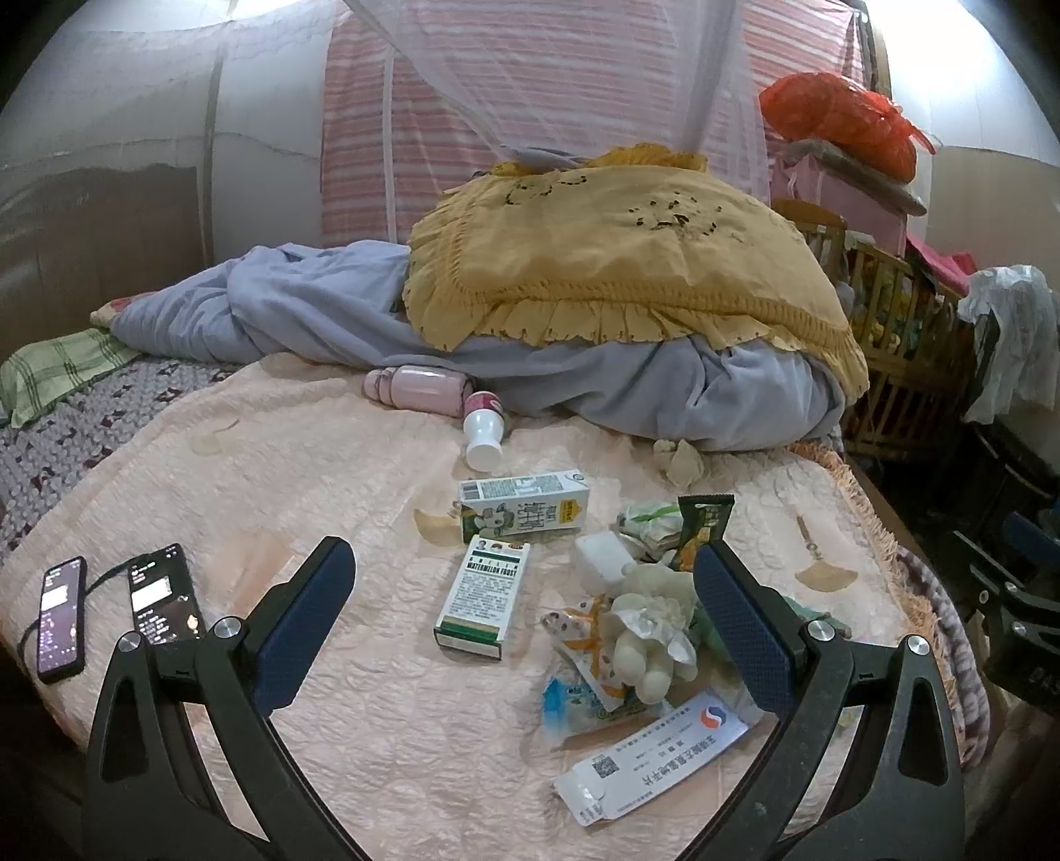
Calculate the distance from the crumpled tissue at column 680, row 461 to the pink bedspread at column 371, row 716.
0.380 m
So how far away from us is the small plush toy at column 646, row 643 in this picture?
0.199 m
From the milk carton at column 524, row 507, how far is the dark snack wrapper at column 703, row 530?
0.155 m
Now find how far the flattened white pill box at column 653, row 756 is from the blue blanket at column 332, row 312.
0.685 m
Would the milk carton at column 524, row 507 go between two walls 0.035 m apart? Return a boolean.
false
